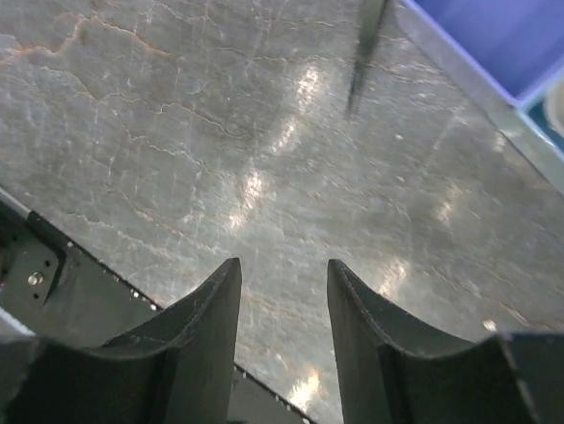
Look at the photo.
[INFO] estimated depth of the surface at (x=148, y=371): 2.0 inches.
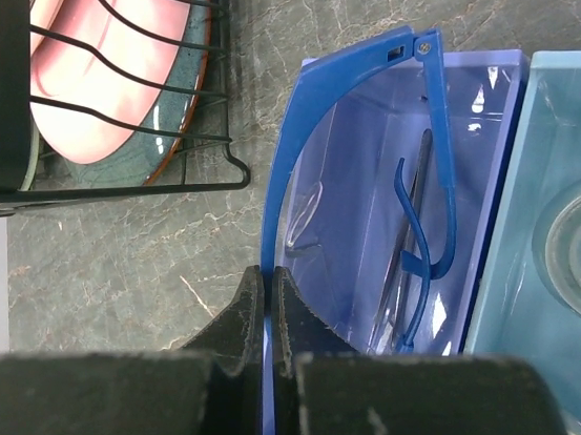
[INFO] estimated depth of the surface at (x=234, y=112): 11.0 inches.
